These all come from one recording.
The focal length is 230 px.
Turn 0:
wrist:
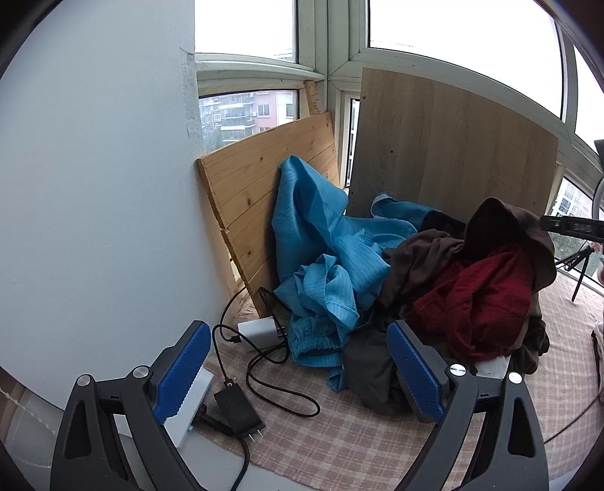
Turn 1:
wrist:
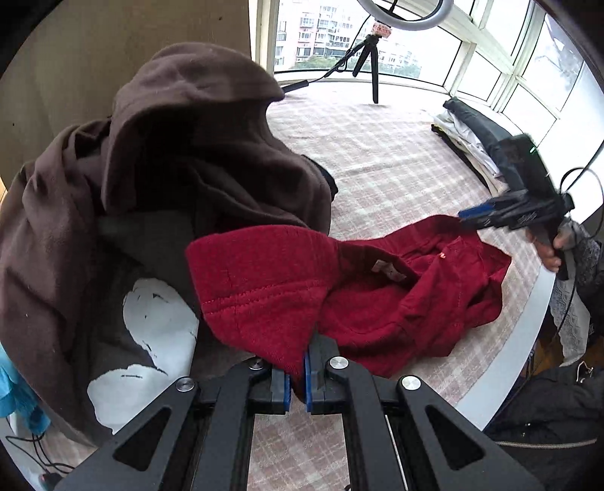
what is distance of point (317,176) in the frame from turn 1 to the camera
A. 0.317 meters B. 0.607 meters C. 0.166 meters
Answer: C
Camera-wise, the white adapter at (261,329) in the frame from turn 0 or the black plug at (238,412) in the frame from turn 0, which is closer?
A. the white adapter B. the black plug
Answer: B
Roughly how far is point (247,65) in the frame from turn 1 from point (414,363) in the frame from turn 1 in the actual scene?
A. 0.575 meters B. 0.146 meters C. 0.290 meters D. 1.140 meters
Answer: C
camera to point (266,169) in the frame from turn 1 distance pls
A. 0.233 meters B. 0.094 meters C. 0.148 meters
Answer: C
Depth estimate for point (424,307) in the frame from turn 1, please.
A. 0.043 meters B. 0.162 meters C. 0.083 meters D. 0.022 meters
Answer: B
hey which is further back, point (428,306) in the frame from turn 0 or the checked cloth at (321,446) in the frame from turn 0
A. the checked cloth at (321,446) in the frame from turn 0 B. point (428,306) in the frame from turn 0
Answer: B
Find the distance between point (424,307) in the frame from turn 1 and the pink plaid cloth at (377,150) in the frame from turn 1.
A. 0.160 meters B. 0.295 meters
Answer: B
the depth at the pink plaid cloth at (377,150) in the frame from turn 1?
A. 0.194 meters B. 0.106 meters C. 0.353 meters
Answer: C
